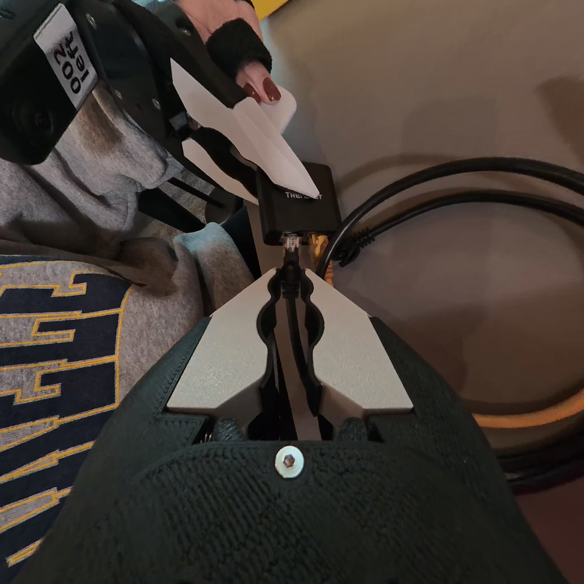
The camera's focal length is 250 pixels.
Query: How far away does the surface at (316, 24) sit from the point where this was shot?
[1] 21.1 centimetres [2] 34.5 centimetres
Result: 1
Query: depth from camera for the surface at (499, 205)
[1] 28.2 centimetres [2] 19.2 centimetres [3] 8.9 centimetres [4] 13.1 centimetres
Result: 4
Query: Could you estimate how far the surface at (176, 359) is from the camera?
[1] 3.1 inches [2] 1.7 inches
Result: 1
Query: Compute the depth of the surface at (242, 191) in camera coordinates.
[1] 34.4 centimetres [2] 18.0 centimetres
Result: 2
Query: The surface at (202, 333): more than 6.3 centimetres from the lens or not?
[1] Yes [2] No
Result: 1
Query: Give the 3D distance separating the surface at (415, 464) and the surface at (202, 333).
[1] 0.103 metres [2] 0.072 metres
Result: 2
